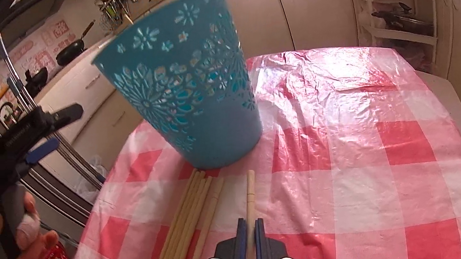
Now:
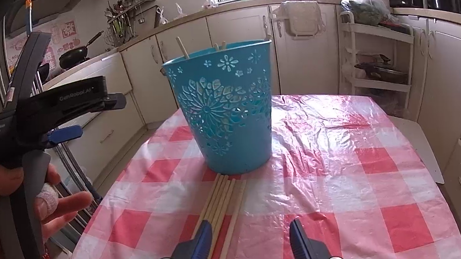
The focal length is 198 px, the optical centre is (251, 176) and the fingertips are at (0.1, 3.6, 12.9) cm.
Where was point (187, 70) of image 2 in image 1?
[107, 64]
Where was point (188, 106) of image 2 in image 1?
[130, 102]
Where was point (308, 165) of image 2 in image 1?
[308, 152]
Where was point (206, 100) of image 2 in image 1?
[140, 92]
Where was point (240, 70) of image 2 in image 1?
[167, 41]
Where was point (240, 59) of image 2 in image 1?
[163, 26]
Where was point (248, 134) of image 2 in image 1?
[211, 121]
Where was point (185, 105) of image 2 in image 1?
[128, 101]
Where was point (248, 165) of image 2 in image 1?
[224, 158]
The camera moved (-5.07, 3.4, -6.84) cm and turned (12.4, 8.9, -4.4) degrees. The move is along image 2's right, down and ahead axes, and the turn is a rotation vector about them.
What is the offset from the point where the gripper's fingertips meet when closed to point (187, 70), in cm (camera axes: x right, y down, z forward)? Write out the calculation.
In image 1: (107, 64)
Lens distortion: too large to triangulate
Depth ≈ 16.2 cm
Right of the camera ≈ -6.1 cm
Down from the camera ≈ -10.1 cm
From the fingertips = (right, down, depth) − fingertips = (-6.1, -10.1, 16.2) − (0.1, 3.6, 12.9) = (-6.2, -13.7, 3.3) cm
Between the fingers? no
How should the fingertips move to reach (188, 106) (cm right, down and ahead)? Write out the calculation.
In image 1: (130, 102)
Lens distortion: too large to triangulate
Depth ≈ 20.0 cm
Right of the camera ≈ -6.9 cm
Down from the camera ≈ -7.7 cm
From the fingertips = (right, down, depth) − fingertips = (-6.9, -7.7, 20.0) − (0.1, 3.6, 12.9) = (-7.0, -11.3, 7.1) cm
Between the fingers? no
